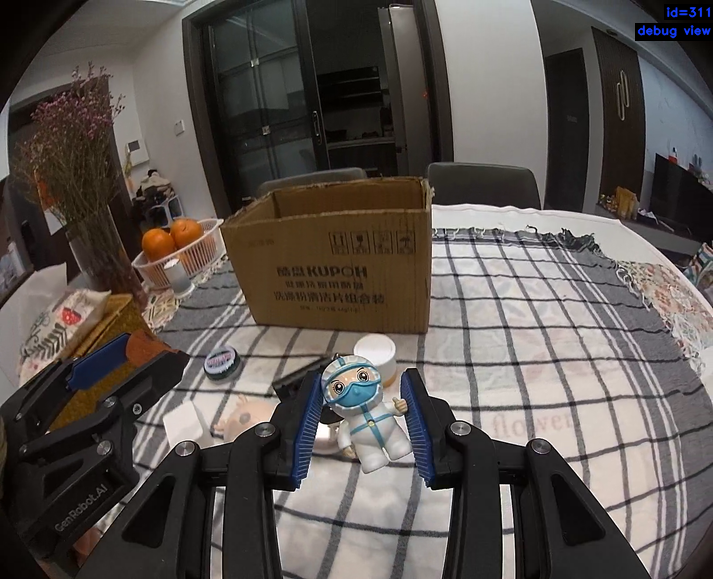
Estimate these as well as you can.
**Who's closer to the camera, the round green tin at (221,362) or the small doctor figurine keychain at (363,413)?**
the small doctor figurine keychain

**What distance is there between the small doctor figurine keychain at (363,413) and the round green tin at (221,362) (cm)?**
25.3cm

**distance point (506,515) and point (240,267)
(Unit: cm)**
36.6cm

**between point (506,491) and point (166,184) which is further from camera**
point (166,184)

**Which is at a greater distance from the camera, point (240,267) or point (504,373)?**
point (240,267)

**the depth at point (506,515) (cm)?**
14.2cm

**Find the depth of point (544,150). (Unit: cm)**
112.7cm

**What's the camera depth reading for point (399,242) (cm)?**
24.4cm

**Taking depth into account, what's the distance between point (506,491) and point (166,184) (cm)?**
225.7cm

